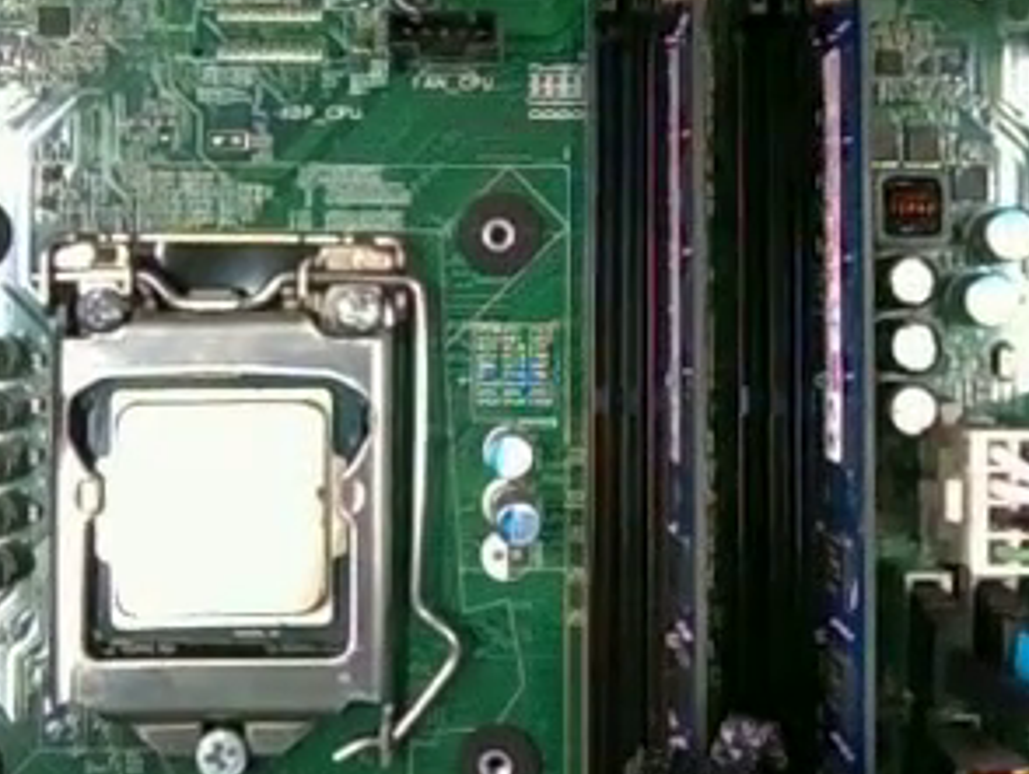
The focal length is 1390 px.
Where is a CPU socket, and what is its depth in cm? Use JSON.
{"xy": [239, 464], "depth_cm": 18.9}
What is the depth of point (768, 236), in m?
0.19
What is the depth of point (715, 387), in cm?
19.3
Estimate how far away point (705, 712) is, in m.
0.18
